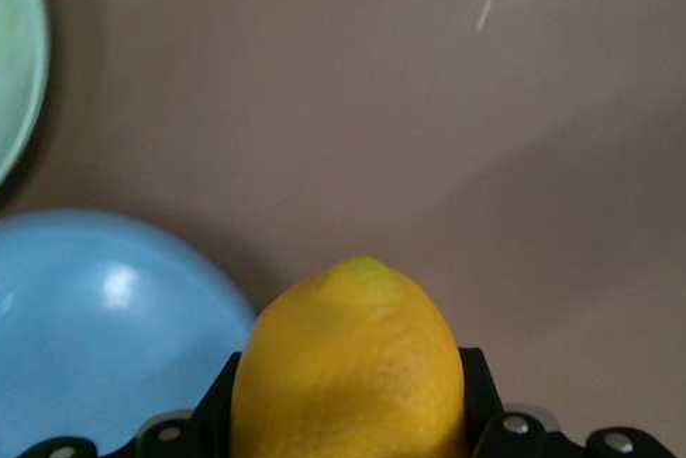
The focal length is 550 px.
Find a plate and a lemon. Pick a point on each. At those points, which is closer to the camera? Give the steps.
Plate: pixel (86, 326), depth ≈ 27.5 cm
Lemon: pixel (350, 386), depth ≈ 11.3 cm
Compare the depths: 11.3 < 27.5
Answer: lemon
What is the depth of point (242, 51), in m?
0.271
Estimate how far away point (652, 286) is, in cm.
27.9
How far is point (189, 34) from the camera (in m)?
0.270
